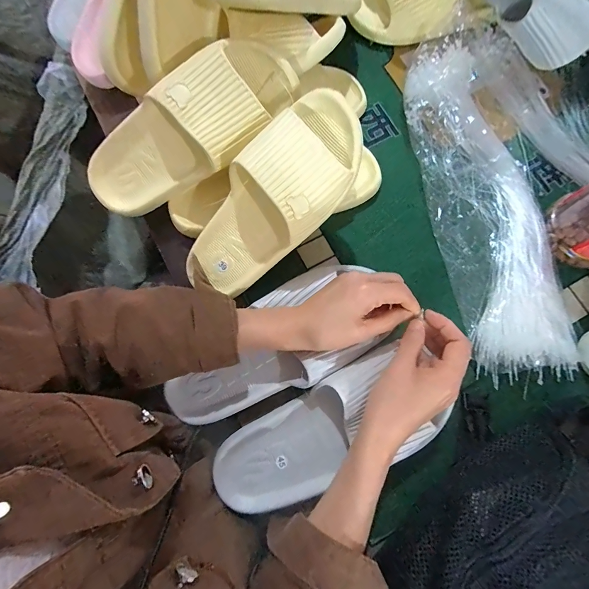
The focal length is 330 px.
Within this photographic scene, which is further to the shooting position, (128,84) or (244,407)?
(128,84)

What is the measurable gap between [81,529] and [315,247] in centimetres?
33.7

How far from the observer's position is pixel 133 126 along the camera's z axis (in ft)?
1.17

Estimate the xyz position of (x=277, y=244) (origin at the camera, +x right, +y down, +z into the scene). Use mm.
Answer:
(-18, -52, 347)

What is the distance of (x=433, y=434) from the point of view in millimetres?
349

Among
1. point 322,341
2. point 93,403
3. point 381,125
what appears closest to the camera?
point 93,403

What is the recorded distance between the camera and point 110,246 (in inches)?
23.66

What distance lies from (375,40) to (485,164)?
23.3cm

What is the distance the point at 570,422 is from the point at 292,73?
48.3 cm

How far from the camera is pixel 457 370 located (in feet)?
0.97

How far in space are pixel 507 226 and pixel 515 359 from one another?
0.17 meters

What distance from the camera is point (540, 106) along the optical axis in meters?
0.45

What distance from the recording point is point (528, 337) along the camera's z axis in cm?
36.6

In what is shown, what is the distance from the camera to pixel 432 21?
18.29 inches

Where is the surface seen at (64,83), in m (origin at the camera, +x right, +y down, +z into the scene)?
(-0.357, -0.329, 0.516)

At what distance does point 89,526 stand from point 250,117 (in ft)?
1.15

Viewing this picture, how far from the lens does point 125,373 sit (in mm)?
302

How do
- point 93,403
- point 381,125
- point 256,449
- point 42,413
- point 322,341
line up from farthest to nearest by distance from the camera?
point 381,125 → point 256,449 → point 322,341 → point 93,403 → point 42,413

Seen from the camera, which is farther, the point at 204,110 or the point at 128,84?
the point at 128,84

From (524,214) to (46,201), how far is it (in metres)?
0.63

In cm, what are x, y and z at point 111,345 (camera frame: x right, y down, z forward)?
(-15.6, 4.3, 28.2)

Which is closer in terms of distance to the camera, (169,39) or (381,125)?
(169,39)

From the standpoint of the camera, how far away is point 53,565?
0.17m
